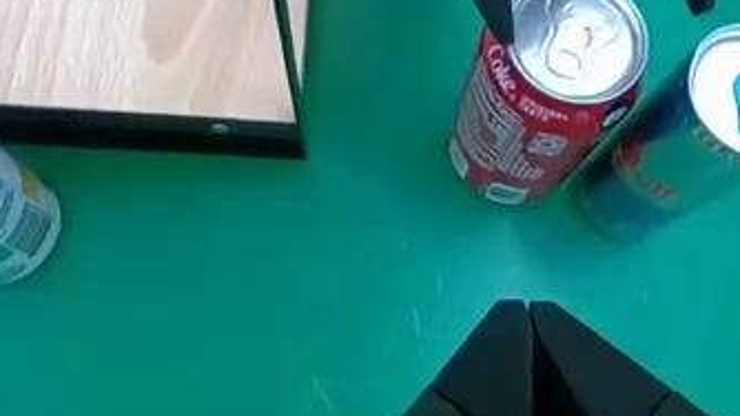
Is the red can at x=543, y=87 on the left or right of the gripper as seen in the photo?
right
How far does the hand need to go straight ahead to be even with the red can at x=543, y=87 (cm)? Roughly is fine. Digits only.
16
